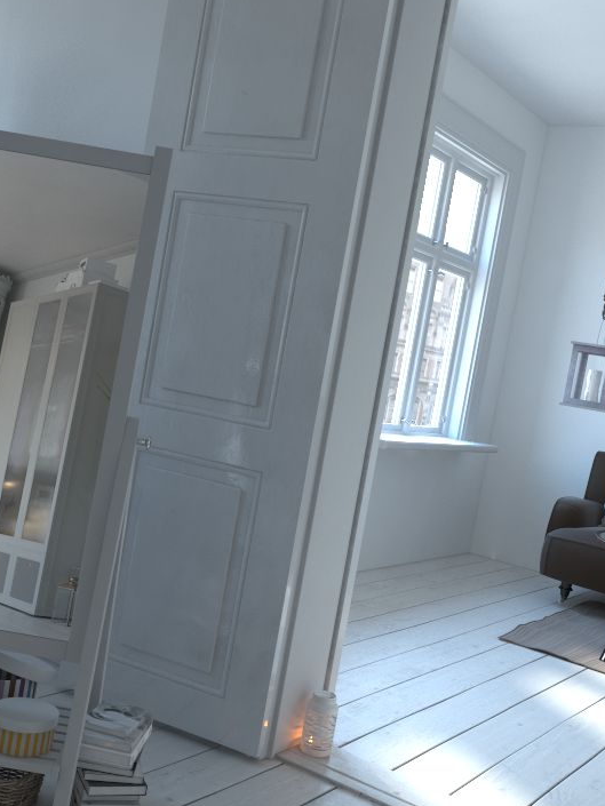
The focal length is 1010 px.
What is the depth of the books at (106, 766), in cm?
224.8
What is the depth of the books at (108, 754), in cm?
223.7
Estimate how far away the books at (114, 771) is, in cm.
225.1
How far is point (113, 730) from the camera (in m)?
2.23
